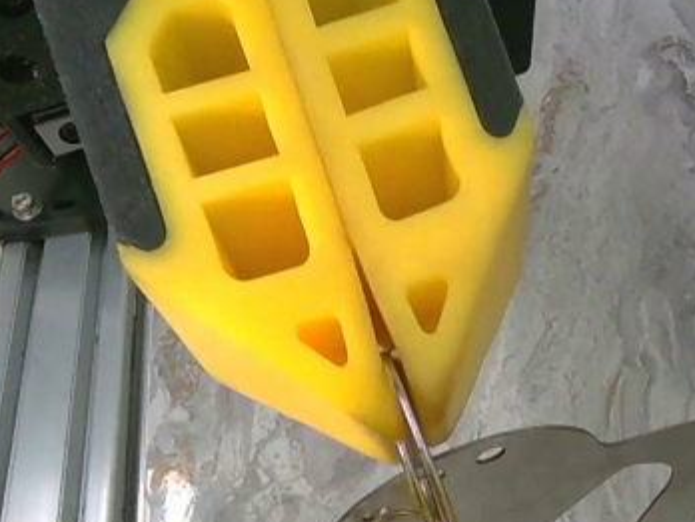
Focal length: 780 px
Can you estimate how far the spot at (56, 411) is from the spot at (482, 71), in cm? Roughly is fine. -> 28 cm
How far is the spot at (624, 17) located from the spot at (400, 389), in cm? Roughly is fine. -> 40 cm
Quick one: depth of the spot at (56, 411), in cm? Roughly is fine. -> 32 cm
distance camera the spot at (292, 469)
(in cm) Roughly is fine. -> 29 cm
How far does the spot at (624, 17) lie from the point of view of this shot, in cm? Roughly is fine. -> 43 cm
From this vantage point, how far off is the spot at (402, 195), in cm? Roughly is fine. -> 10 cm
